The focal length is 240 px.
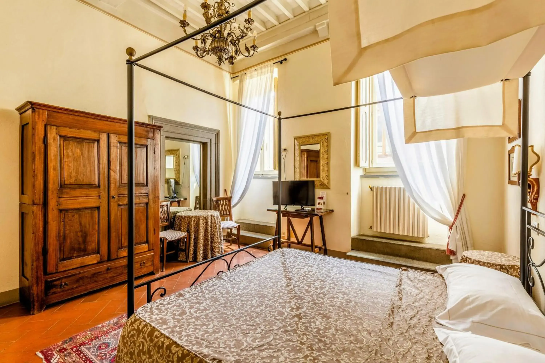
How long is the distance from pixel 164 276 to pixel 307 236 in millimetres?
2787

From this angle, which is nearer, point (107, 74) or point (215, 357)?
point (215, 357)

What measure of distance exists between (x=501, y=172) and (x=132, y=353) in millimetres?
3713

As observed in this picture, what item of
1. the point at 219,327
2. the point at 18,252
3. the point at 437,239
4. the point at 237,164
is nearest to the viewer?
the point at 219,327

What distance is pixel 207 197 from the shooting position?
467cm

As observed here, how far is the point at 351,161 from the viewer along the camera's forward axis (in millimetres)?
3605

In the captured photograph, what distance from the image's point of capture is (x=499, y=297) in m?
1.06

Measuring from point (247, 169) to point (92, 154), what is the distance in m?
2.54

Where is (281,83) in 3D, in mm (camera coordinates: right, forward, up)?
(162, 4422, 1773)

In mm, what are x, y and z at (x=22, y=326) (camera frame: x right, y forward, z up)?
(-2125, 2078, -1233)

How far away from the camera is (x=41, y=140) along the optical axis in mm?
2291

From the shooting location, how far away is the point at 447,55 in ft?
3.70

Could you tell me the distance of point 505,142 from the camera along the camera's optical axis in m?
2.63

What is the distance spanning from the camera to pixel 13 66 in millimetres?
2531

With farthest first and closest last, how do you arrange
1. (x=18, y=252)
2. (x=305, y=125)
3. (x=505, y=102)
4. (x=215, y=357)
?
1. (x=305, y=125)
2. (x=18, y=252)
3. (x=505, y=102)
4. (x=215, y=357)

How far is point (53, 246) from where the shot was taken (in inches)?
93.2

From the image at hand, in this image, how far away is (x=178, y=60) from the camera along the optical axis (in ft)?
13.5

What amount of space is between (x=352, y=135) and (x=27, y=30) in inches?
159

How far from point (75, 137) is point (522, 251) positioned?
12.5ft

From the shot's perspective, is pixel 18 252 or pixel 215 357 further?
pixel 18 252

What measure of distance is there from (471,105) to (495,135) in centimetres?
23

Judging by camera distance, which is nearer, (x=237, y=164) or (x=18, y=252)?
(x=18, y=252)

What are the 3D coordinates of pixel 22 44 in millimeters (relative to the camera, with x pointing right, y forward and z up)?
(-2643, 2584, 1446)
